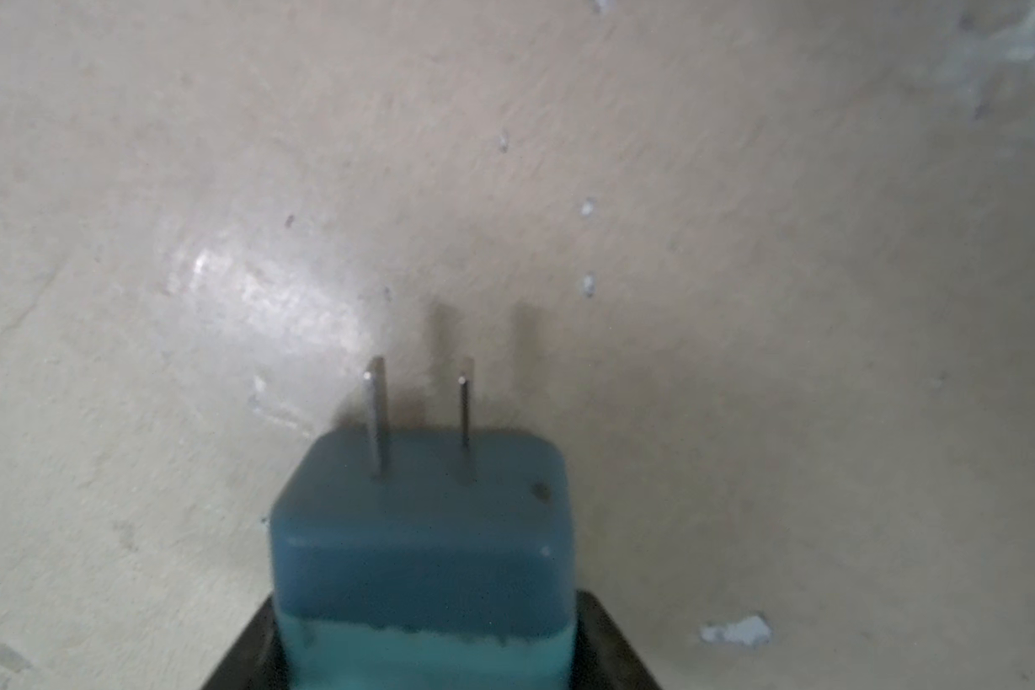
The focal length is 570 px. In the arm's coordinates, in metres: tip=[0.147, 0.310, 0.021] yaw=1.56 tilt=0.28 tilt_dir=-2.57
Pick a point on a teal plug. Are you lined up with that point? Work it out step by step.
Teal plug: pixel (422, 521)
Where the gripper would land: (426, 635)
Gap right in the picture ≈ 0.002 m
Gap up in the picture ≈ 0.029 m
Picture right, in the arm's axes = (cos(yaw), sin(yaw)) = (cos(1.56), sin(1.56)) = (0.011, 1.000)
Picture up, in the arm's axes = (-sin(yaw), cos(yaw)) = (-1.000, 0.011)
Move = gap right * picture right + gap up * picture up = 0.002 * (0.011, 1.000) + 0.029 * (-1.000, 0.011) = (-0.029, 0.002) m
Goal = tip + move = (0.147, 0.310) + (-0.029, 0.002) = (0.118, 0.312) m
Distance to move = sqrt((-0.029)^2 + 0.002^2) = 0.029 m
Lined up (within 0.02 m)? 0.029 >= 0.02, so no
